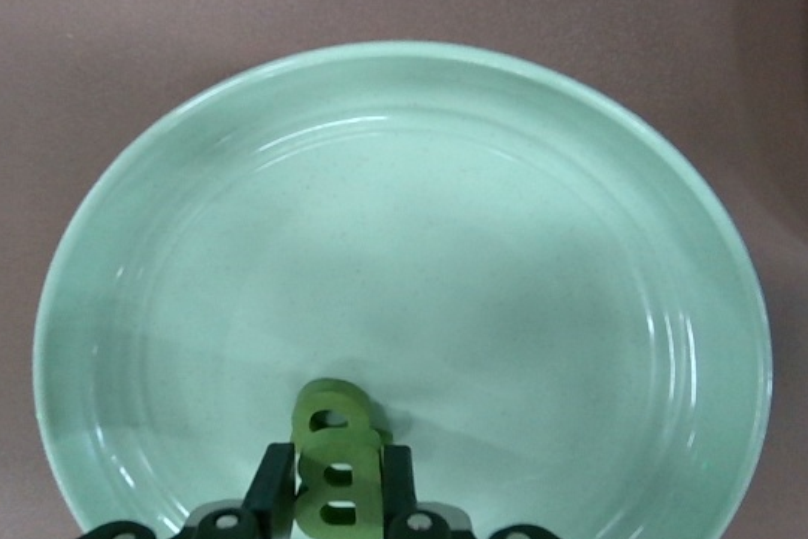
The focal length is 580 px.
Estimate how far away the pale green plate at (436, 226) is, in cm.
14.6
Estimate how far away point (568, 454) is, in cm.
18.4
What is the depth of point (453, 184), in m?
0.16
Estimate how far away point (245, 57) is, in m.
0.15
